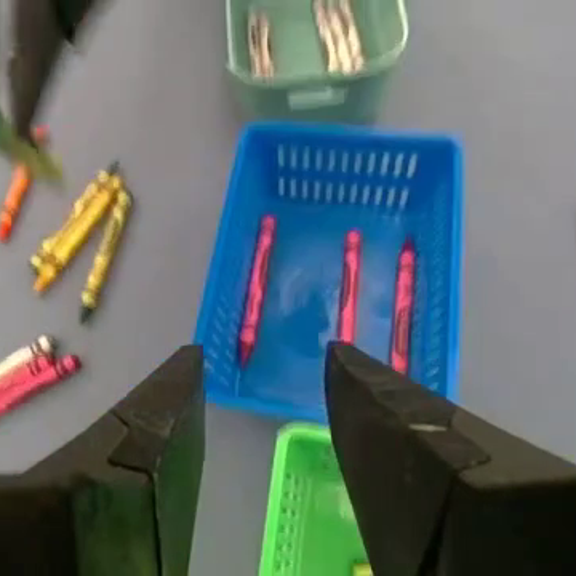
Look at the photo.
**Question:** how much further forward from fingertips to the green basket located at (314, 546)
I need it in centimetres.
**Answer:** 8.9

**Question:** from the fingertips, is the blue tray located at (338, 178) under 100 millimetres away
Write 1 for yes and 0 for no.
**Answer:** 0

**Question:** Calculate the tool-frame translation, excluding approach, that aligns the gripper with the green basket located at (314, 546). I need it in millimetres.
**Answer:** right by 37, down by 144

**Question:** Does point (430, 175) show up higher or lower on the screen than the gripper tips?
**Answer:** higher

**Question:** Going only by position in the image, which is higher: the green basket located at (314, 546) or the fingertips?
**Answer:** the fingertips

